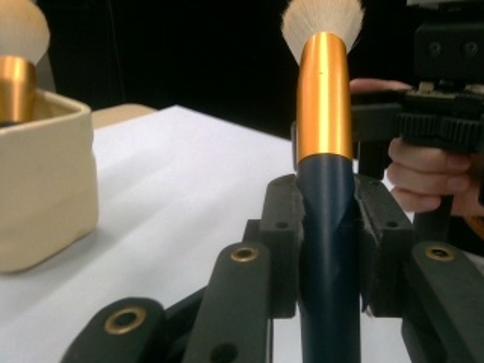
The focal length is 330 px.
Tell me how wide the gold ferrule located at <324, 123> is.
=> 1.5 cm.
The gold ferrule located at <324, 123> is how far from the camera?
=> 8.8 cm.
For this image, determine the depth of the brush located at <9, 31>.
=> 22.4 cm.
